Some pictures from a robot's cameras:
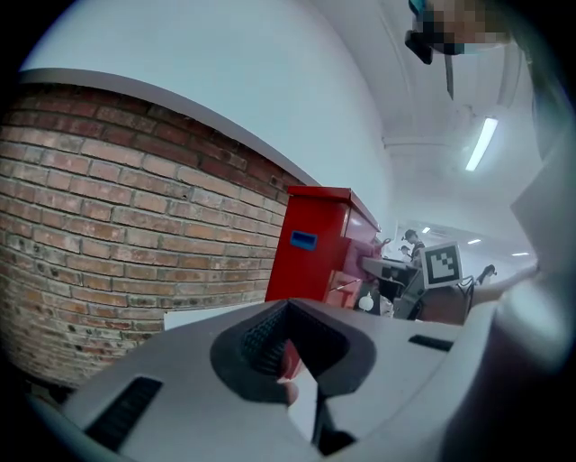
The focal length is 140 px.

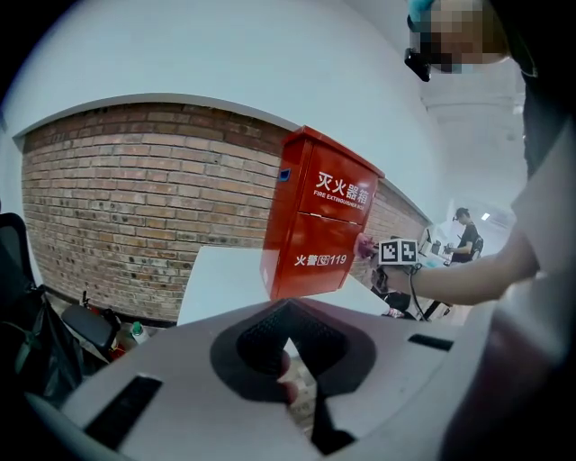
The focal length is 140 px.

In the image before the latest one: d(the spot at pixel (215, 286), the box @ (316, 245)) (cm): 47.6
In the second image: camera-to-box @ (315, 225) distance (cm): 39.5
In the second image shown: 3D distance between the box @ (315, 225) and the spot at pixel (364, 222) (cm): 23.0
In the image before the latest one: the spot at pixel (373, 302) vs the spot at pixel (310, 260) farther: spot at pixel (373, 302)
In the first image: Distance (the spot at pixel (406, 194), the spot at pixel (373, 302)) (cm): 301.8
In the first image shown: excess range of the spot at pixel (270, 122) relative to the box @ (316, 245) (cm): 9.6
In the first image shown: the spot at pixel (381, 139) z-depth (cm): 145.8
